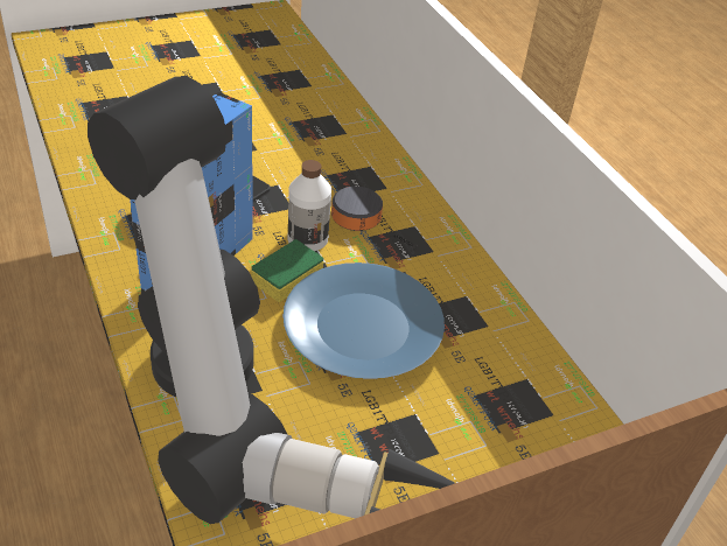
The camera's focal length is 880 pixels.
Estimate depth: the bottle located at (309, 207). 1.36 m
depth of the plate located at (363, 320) 1.31 m
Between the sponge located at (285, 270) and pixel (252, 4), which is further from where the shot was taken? pixel (252, 4)
